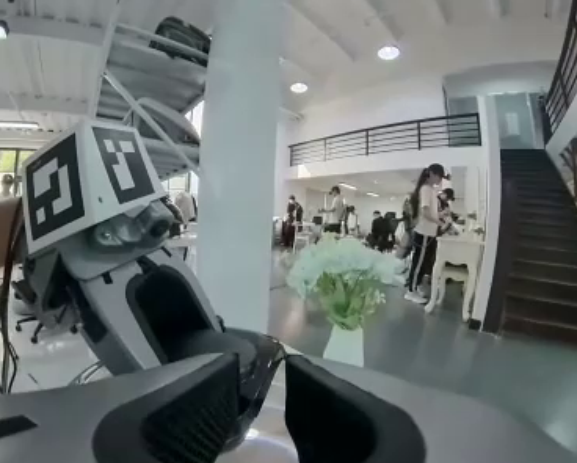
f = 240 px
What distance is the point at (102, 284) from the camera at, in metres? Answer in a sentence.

The depth at the point at (102, 284) is 0.12m.

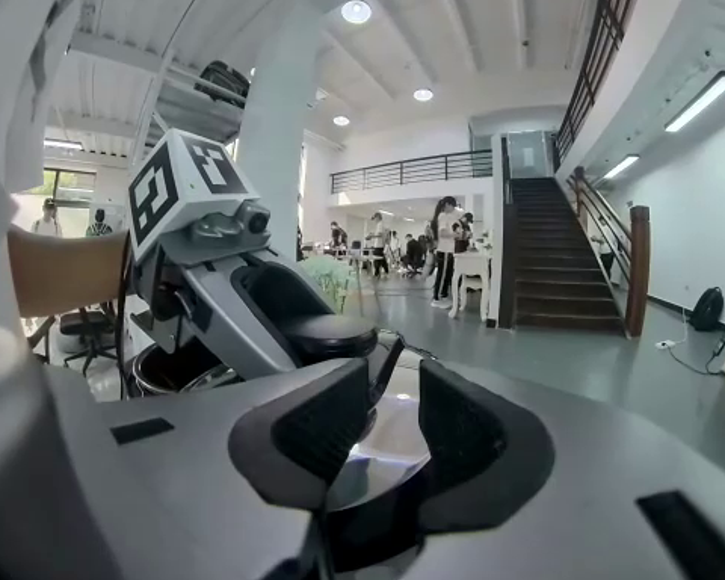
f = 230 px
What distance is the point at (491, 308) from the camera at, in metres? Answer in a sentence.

The depth at the point at (491, 308) is 2.19m.

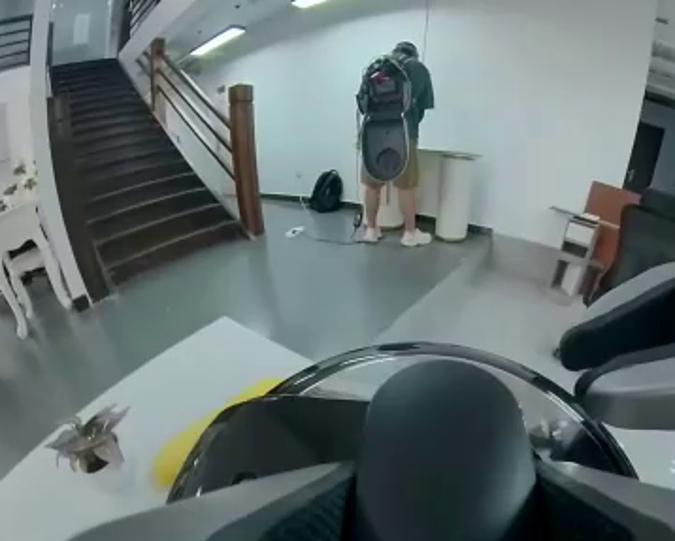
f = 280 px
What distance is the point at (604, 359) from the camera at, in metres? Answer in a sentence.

The depth at the point at (604, 359) is 0.09m.

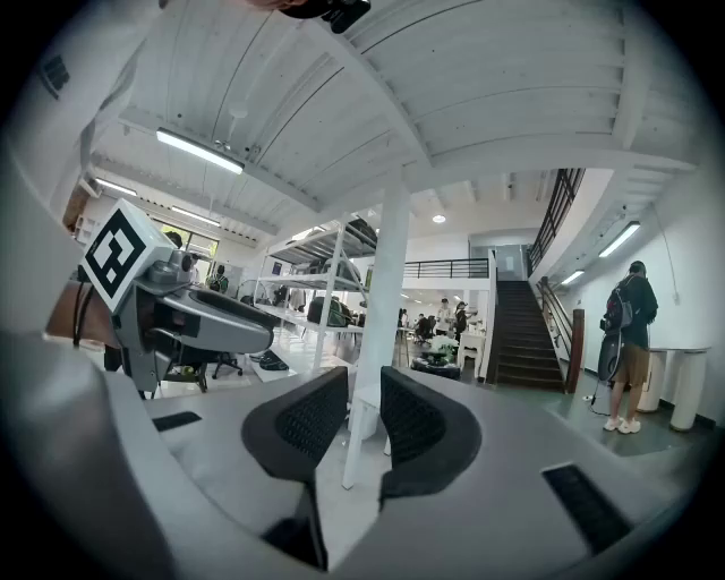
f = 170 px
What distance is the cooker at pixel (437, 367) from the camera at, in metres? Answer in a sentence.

The depth at the cooker at pixel (437, 367) is 0.72m.

